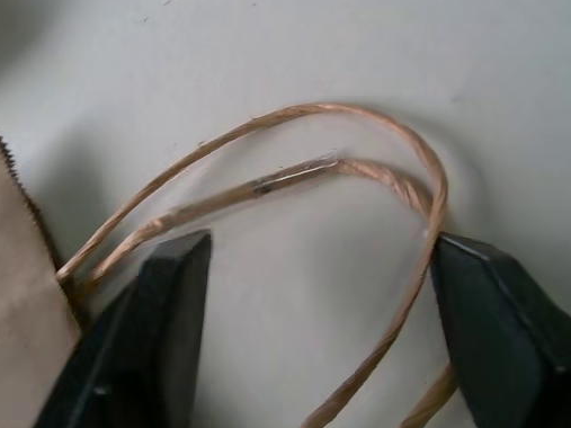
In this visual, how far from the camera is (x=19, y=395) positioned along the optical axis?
11.7 cm

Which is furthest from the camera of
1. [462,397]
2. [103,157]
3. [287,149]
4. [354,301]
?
[103,157]

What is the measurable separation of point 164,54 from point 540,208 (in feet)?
0.468

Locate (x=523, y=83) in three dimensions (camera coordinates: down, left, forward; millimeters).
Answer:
(-35, -63, 120)

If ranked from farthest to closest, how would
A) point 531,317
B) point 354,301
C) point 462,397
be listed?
point 354,301
point 462,397
point 531,317

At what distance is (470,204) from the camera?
0.360ft

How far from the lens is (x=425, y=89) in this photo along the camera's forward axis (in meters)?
0.128

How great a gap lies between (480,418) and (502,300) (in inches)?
0.88

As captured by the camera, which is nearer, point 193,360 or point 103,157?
point 193,360

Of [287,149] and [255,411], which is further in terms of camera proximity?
[287,149]

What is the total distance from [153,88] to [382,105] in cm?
8.9

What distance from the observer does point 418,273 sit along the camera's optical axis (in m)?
0.104

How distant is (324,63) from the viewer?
0.145m

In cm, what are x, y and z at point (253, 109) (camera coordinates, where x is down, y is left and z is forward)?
(-3.4, 1.0, 14.8)

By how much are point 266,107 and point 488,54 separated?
67 mm

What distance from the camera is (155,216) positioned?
142 millimetres

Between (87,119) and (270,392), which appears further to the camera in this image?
(87,119)

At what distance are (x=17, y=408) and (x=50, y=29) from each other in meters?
0.175

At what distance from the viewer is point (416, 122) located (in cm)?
12.5

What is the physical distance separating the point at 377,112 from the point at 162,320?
8.8cm

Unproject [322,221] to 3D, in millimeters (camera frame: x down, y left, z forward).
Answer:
(2, -10, 123)

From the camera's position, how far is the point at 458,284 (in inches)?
3.42

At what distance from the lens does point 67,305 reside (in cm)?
13.0
